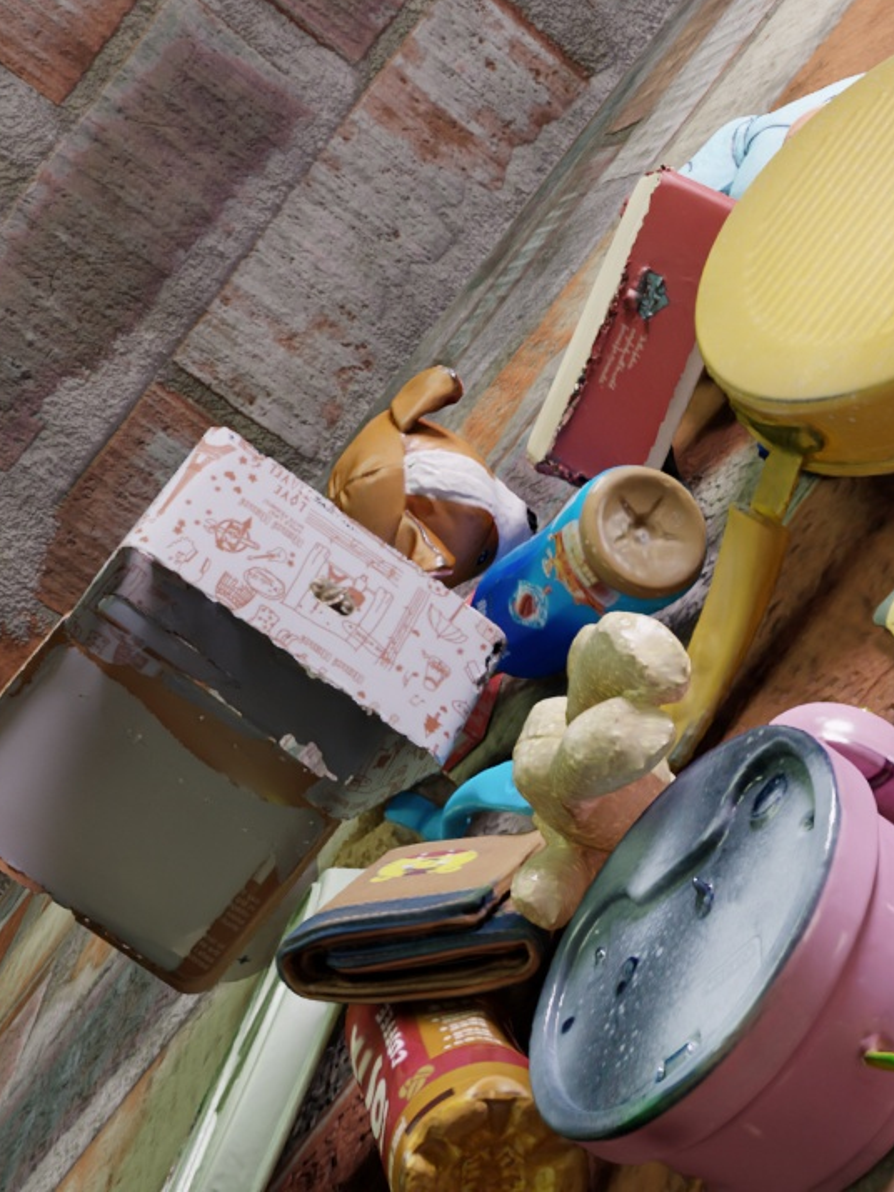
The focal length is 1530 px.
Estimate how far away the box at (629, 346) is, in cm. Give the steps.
Edge pixels: (705, 185), (580, 485)
True span ~ 17.1 cm
Span in the image = sqrt((705 - 580)**2 + (485 - 185)**2) = 325 px
Distance = focal length * true span / span in the image = 1530 * 17.1 / 325 = 80.5 cm
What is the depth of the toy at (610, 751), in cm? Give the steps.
Edge pixels: (676, 637), (512, 905)
True span ~ 10.0 cm
Span in the image = sqrt((676 - 512)**2 + (905 - 637)**2) = 314 px
Distance = focal length * true span / span in the image = 1530 * 10.0 / 314 = 48.7 cm
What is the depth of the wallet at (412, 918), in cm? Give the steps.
Edge pixels: (274, 958), (549, 935)
True span ~ 9.9 cm
Span in the image = sqrt((549 - 274)**2 + (958 - 935)**2) = 276 px
Distance = focal length * true span / span in the image = 1530 * 9.9 / 276 = 54.9 cm
